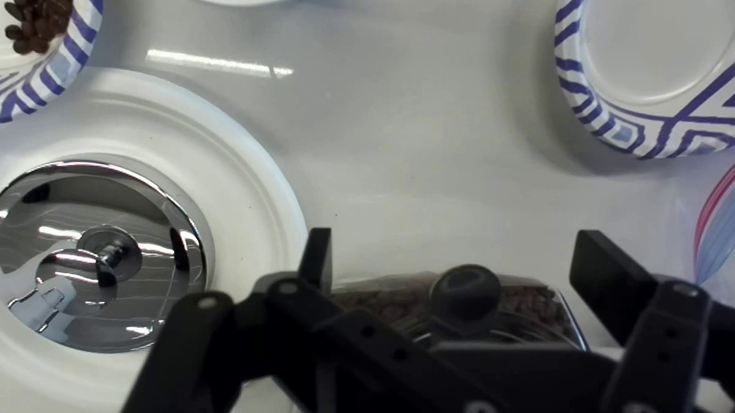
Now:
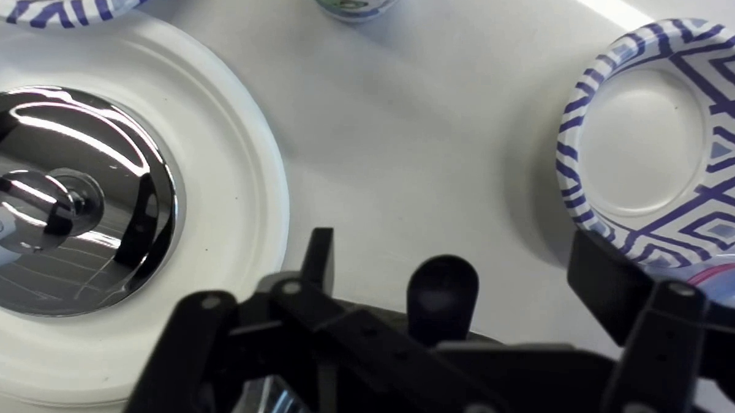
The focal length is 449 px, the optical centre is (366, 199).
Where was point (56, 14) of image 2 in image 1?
[15, 105]
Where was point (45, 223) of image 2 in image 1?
[96, 280]
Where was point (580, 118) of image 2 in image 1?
[575, 23]
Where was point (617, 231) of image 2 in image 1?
[648, 127]
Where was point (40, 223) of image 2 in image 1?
[92, 280]
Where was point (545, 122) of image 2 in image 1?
[539, 32]
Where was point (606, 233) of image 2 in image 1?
[632, 138]
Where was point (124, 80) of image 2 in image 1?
[107, 132]
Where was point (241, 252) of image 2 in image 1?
[271, 253]
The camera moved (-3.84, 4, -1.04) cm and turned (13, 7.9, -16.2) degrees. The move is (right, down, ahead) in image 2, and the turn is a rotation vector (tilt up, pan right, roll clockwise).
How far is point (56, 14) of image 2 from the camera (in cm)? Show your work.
Same point in image 1: (15, 105)
Lens distortion: small
With the camera's turn undone = (15, 105) rotated by (-13, -7.9, 16.2) degrees = (-45, 93)
Shift in x = -45 - 56 = -101 px
Pixels from centre = -45 - 366 = -411 px
Depth = (focal length * move right - pixels from centre * move ahead) / shift = (449 * (-3.84) - (-411) * (-1.04)) / (-101) = (-1724.16 - 427.44) / (-101) = -2151.6 / (-101) = 21.3 cm
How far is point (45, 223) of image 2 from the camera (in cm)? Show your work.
Same point in image 1: (96, 280)
Lens distortion: small
With the camera's turn undone = (96, 280) rotated by (-13, -7.9, 16.2) degrees = (-44, 301)
Shift in x = -44 - 45 = -89 px
Pixels from centre = -44 - 366 = -410 px
Depth = (focal length * move right - pixels from centre * move ahead) / shift = (449 * (-3.84) - (-410) * (-1.04)) / (-89) = (-1724.16 - 426.4) / (-89) = -2150.56 / (-89) = 24.2 cm
